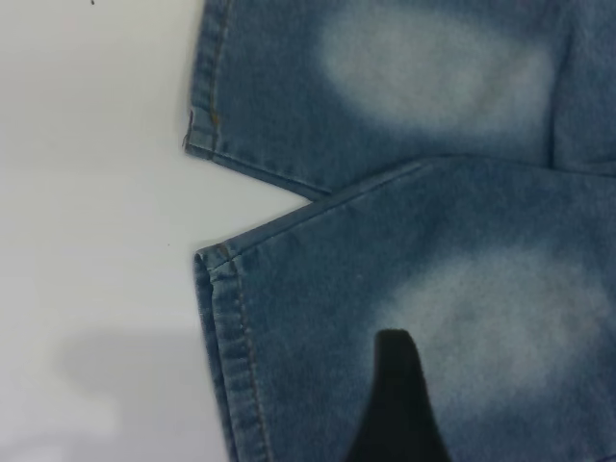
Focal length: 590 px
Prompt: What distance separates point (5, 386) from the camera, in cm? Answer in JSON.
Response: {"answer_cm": 27.3}

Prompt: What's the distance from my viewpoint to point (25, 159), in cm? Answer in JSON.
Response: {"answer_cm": 27.6}

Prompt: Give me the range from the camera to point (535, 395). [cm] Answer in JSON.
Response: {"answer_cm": 32.0}

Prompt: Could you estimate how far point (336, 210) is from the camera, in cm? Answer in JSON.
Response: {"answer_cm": 30.2}

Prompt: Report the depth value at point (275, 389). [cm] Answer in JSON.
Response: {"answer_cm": 29.4}

